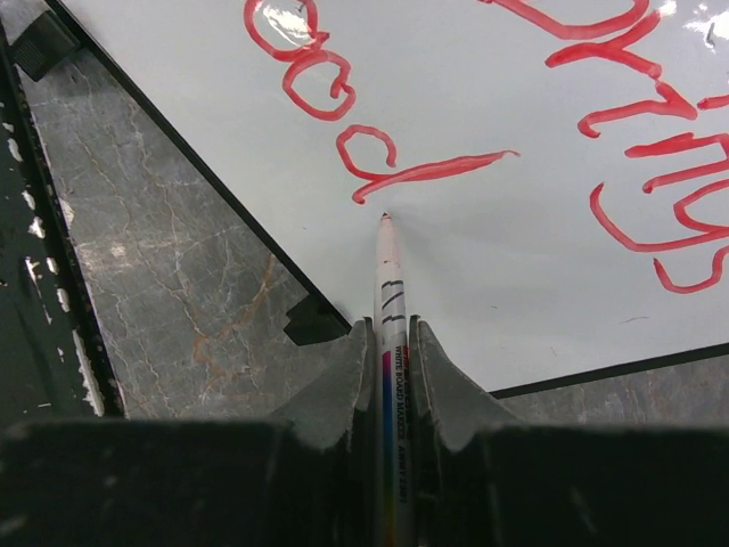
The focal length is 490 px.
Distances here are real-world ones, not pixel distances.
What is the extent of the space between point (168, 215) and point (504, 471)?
231mm

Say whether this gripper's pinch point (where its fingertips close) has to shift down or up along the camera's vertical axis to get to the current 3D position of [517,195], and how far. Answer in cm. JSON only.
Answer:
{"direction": "up", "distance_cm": 4.5}

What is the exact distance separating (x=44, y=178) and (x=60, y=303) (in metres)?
0.056

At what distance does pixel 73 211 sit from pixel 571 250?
0.211 meters

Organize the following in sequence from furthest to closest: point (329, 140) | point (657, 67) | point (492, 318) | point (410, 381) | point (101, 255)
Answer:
point (101, 255) > point (492, 318) > point (329, 140) > point (657, 67) > point (410, 381)

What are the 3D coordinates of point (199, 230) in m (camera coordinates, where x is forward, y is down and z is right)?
(0.241, -0.020, -0.078)

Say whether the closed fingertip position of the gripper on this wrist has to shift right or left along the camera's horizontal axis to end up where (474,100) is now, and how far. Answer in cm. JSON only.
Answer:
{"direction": "right", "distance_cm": 2.6}

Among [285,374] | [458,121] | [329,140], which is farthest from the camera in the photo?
[285,374]

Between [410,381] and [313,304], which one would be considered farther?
[313,304]

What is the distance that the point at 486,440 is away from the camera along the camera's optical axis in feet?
0.105

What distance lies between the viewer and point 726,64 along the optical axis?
0.412 feet

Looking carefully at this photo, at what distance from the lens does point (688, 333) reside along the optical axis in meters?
0.183

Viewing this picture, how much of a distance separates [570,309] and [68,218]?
22.0cm

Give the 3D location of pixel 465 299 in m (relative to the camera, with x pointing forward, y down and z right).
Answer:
(0.211, 0.011, 0.044)

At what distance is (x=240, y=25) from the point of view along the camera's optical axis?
0.167 metres

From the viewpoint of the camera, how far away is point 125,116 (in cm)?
22.1

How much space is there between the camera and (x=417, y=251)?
20.3 cm

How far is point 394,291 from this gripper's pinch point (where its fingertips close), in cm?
1.4

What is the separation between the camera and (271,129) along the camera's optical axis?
189 millimetres

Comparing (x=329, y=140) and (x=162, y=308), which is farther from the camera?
(x=162, y=308)

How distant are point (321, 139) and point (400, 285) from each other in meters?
0.065

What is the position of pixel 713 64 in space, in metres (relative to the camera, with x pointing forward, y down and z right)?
(0.127, -0.057, 0.095)

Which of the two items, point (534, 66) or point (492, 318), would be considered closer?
point (534, 66)

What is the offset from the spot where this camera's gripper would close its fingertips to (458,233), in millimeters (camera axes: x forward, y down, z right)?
(41, -33, 27)

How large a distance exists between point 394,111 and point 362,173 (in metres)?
0.029

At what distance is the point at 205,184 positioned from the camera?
23.6 centimetres

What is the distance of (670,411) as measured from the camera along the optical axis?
36.4cm
